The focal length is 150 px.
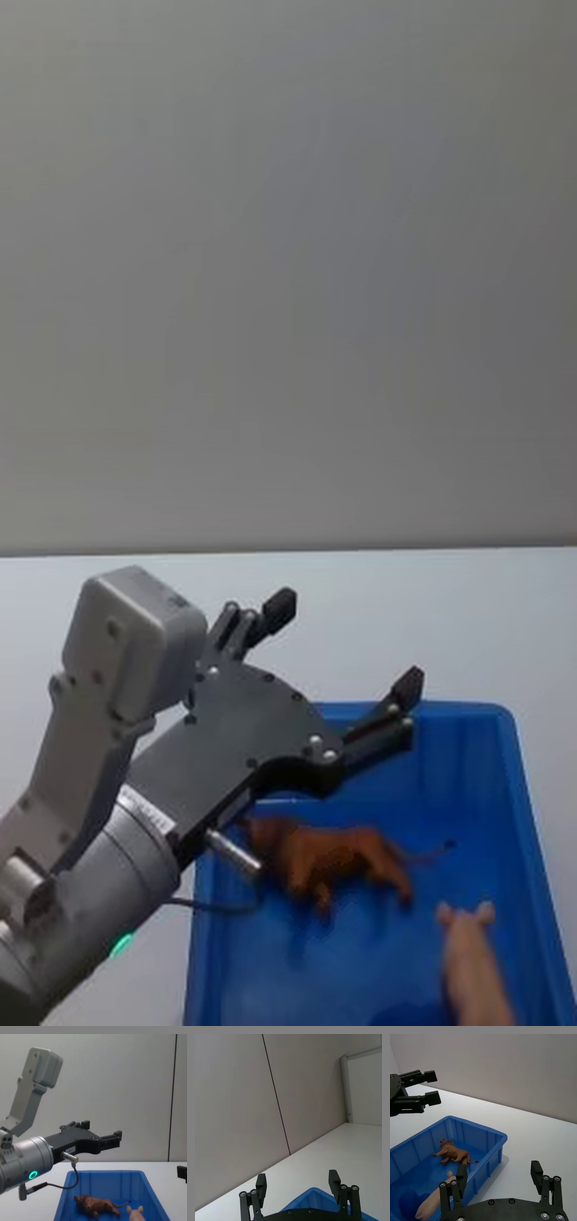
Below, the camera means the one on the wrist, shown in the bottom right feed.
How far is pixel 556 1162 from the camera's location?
35.8 cm

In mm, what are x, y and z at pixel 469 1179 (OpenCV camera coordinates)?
(-22, 81, 243)

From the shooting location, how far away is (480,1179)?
11.65 inches

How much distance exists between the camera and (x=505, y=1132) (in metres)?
0.47

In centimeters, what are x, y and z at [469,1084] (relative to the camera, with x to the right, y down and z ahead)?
(-6.1, -18.7, 67.2)

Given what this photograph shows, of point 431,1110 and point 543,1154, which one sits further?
point 431,1110

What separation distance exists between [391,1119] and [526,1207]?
0.57 metres

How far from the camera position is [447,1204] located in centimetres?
12.5

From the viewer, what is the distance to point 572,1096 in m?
0.47

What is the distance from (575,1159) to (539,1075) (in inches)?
11.36

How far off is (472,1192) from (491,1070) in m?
0.45

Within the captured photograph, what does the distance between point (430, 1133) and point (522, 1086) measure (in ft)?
1.16

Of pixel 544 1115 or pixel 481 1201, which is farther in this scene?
pixel 544 1115

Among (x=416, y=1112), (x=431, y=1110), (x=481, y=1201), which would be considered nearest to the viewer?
(x=416, y=1112)

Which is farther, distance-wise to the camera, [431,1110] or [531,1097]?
[431,1110]

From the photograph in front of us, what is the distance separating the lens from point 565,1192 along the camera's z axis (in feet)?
0.96

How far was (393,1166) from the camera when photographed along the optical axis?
0.31m

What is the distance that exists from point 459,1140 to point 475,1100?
28.4 centimetres

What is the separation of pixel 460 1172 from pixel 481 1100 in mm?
528

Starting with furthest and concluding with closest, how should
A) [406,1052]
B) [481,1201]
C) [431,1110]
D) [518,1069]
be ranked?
1. [406,1052]
2. [431,1110]
3. [518,1069]
4. [481,1201]

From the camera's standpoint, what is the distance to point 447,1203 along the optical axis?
127 mm

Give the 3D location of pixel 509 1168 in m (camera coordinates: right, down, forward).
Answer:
(0.059, 0.094, 0.348)

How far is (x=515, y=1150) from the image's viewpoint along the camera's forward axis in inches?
15.62
